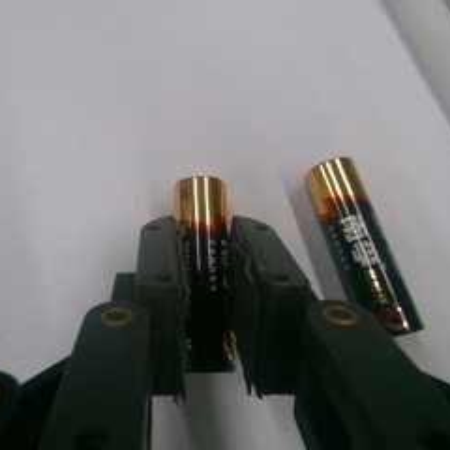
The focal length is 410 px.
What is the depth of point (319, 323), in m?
0.063
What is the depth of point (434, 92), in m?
0.137
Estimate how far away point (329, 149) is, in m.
0.130
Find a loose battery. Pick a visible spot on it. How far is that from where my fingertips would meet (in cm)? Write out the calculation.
Where the fingertips would meet: at (200, 248), depth ~ 11.2 cm
Loose battery: at (360, 246), depth ~ 10.4 cm
Ahead = object depth - fingertip depth = 10.4 - 11.2 = -0.8 cm
Right of the fingertips ~ 4.1 cm
Down from the fingertips ~ -0.1 cm
Straight-line distance = sqrt(ahead**2 + right**2 + down**2) = sqrt((-0.8)**2 + 4.1**2 + (-0.1)**2) = 4.2 cm
